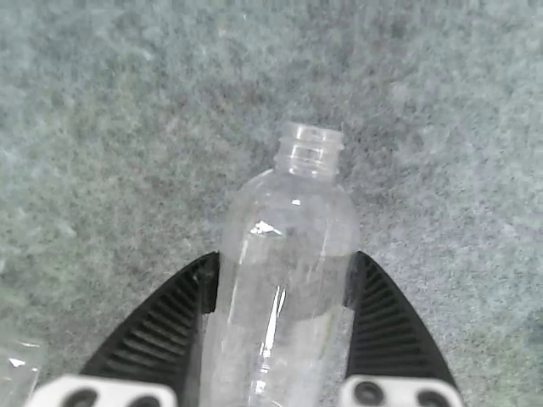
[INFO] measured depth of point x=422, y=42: 0.146 m
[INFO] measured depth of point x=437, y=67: 0.150 m
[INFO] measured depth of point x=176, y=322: 0.098 m
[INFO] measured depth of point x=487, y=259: 0.175 m
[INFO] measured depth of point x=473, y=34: 0.149 m
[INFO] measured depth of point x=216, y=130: 0.140 m
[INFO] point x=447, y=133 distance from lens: 0.157 m
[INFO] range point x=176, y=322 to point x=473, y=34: 0.149 m
